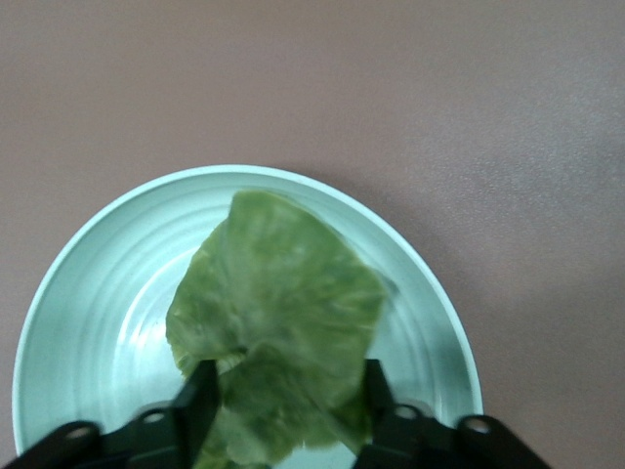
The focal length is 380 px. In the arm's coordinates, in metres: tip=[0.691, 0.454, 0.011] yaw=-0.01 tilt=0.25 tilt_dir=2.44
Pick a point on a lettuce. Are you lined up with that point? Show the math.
Lettuce: at (277, 323)
Going straight down, the gripper lands at: (289, 373)
Offset right in the picture ≈ 0.000 m
Offset up in the picture ≈ 0.025 m
Picture right, in the arm's axes = (cos(yaw), sin(yaw)) = (cos(-0.01), sin(-0.01)) = (1.000, -0.010)
Picture up, in the arm's axes = (-sin(yaw), cos(yaw)) = (0.010, 1.000)
Move = offset right × picture right + offset up × picture up = 0.000 × (1.000, -0.010) + 0.025 × (0.010, 1.000) = (0.000, 0.025) m
New position = tip + move = (0.691, 0.454) + (0.000, 0.025) = (0.691, 0.479) m
Distance to move = √(0.000² + 0.025²) = 0.025 m
Lined up (within 0.02 m)? 0.025 ≥ 0.02, so no
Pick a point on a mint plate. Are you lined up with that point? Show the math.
Mint plate: at (87, 303)
Going straight down, the gripper lands at: (289, 373)
Offset right in the picture ≈ -0.096 m
Offset up in the picture ≈ 0.030 m
Picture right, in the arm's axes = (cos(yaw), sin(yaw)) = (cos(-0.01), sin(-0.01)) = (1.000, -0.010)
Picture up, in the arm's axes = (-sin(yaw), cos(yaw)) = (0.010, 1.000)
Move = offset right × picture right + offset up × picture up = -0.096 × (1.000, -0.010) + 0.030 × (0.010, 1.000) = (-0.096, 0.031) m
New position = tip + move = (0.691, 0.454) + (-0.096, 0.031) = (0.595, 0.485) m
Distance to move = √((-0.096)² + 0.031²) = 0.101 m
Lined up (within 0.02 m)? 0.101 ≥ 0.02, so no
